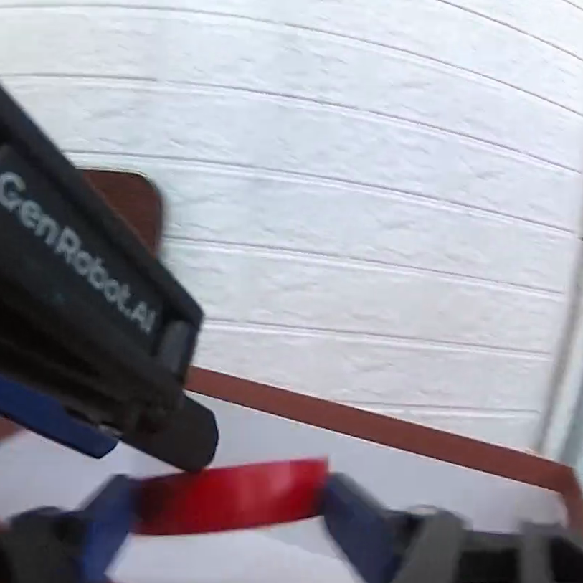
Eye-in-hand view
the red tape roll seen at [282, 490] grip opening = 1.4 centimetres.
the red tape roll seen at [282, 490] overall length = 4.4 centimetres.
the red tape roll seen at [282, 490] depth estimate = 11.9 centimetres.
